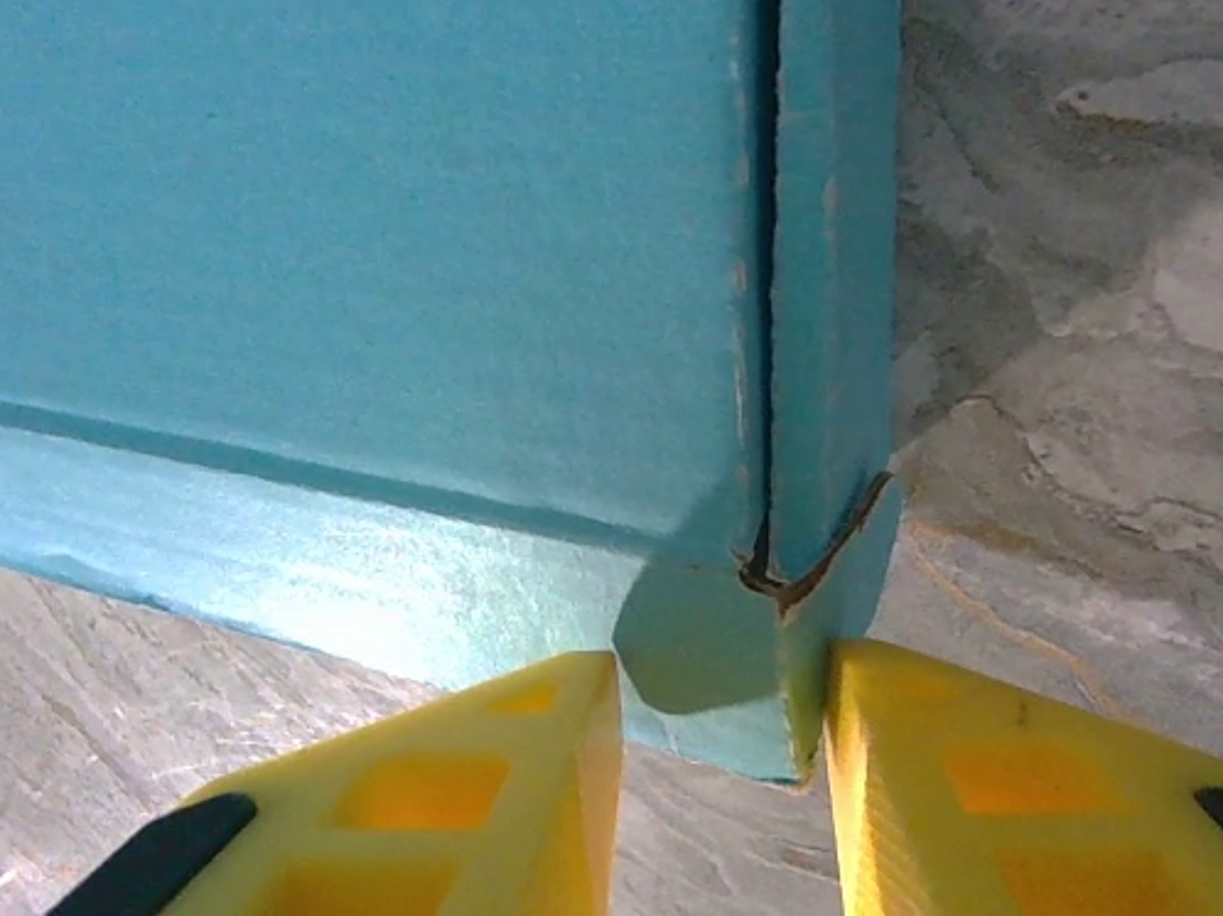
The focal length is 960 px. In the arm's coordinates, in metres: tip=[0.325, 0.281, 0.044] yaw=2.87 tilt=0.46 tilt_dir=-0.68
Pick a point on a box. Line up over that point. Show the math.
Box: at (411, 104)
Spot straight below the gripper: (723, 690)
Offset right in the picture ≈ -0.030 m
Offset up in the picture ≈ 0.056 m
Picture right, in the arm's axes = (cos(yaw), sin(yaw)) = (cos(2.87), sin(2.87)) = (-0.963, 0.268)
Picture up, in the arm's axes = (-sin(yaw), cos(yaw)) = (-0.268, -0.963)
Move = offset right × picture right + offset up × picture up = -0.030 × (-0.963, 0.268) + 0.056 × (-0.268, -0.963) = (0.014, -0.062) m
New position = tip + move = (0.325, 0.281) + (0.014, -0.062) = (0.339, 0.219) m
Distance to move = √(0.014² + (-0.062)²) = 0.064 m
Lined up before the move (within 0.02 m)? 0.064 ≥ 0.02, so no
